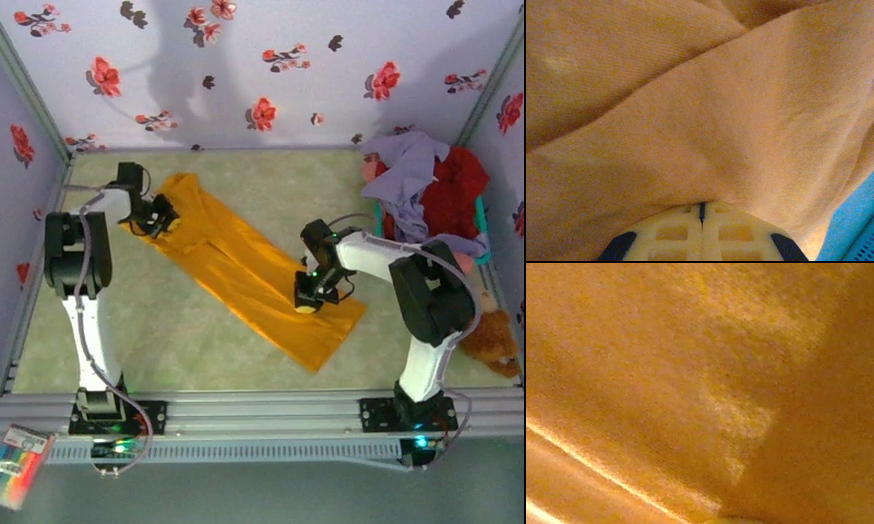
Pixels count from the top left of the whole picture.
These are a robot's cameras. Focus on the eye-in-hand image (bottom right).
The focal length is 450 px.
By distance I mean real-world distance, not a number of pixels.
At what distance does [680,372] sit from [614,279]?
0.02 m

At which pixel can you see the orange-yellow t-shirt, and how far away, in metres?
(735, 273), 0.061 metres

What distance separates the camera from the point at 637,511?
0.11 meters

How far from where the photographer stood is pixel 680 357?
0.07 metres

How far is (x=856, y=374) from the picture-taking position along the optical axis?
6.3 centimetres

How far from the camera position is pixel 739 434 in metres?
0.08

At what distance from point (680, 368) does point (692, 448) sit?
0.062 ft

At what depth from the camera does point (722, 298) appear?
6.4 centimetres

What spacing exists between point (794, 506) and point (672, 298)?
0.05 meters

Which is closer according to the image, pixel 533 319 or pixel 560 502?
pixel 533 319

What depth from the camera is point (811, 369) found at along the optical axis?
6.6 centimetres

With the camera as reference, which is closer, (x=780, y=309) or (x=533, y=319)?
(x=780, y=309)

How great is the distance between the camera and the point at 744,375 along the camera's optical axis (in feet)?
0.23

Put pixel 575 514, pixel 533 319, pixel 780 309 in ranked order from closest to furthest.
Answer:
pixel 780 309
pixel 533 319
pixel 575 514

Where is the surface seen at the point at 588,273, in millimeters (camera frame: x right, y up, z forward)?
(-18, 19, 72)

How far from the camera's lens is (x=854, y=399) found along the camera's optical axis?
0.07 metres

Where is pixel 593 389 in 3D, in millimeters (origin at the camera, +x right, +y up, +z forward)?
(-21, 1, 89)

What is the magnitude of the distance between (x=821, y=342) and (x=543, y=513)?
10.0 centimetres
